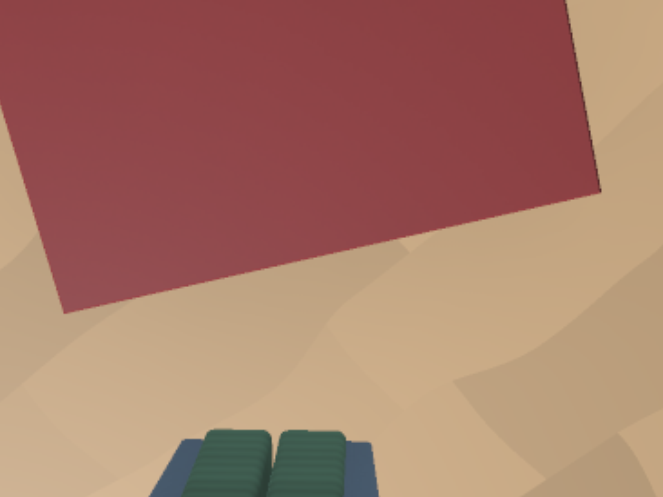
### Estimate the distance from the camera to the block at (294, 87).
Somewhere near 14.6 cm.

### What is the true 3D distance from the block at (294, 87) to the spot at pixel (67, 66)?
Roughly 3.6 cm in a straight line.

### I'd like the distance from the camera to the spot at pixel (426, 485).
The depth is 19.2 cm.

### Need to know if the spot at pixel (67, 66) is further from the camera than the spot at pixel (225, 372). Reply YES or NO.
NO

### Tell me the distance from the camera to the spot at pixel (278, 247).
Its depth is about 15.1 cm.

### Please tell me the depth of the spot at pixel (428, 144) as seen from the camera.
Looks like 14.6 cm.

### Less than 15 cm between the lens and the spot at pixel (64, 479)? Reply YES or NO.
NO

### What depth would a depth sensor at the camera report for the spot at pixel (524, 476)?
I'd estimate 19.0 cm.

